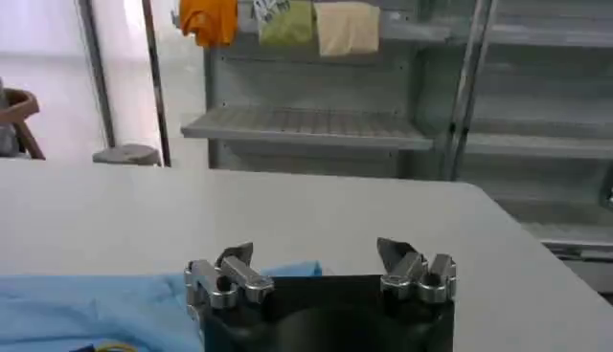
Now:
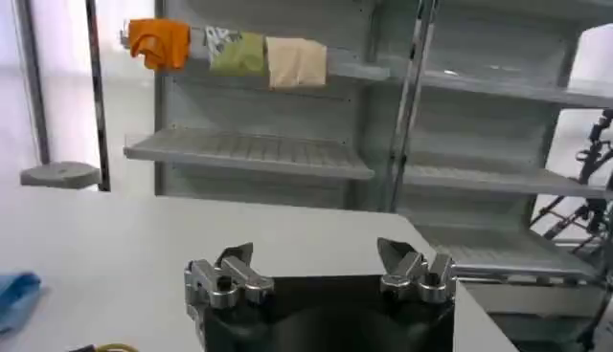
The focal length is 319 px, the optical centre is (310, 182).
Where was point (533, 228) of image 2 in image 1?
[611, 199]
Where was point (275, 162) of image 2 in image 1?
[327, 135]
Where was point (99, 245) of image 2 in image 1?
[172, 217]
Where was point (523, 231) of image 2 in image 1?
[601, 203]
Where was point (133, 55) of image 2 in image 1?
[185, 34]
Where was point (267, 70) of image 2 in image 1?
[317, 38]
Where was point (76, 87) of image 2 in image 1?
[133, 72]
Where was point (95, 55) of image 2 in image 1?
[151, 37]
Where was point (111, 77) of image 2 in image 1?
[164, 59]
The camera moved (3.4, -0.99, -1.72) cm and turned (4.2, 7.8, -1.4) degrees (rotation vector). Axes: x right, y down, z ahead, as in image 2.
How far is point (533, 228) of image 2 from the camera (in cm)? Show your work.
Same point in image 1: (611, 199)
Lens distortion: small
With the camera's turn undone = (611, 199) rotated by (-4.2, -7.8, 1.4) degrees = (539, 226)
Shift in x = 539 - 533 = 6 px, too small to triangulate
Depth: about 169.0 cm
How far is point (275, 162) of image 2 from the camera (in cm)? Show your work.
Same point in image 1: (327, 135)
Lens distortion: small
With the camera's turn undone = (327, 135) rotated by (-4.2, -7.8, 1.4) degrees = (284, 159)
Shift in x = 284 - 275 = 9 px, too small to triangulate
Depth: about 115.0 cm
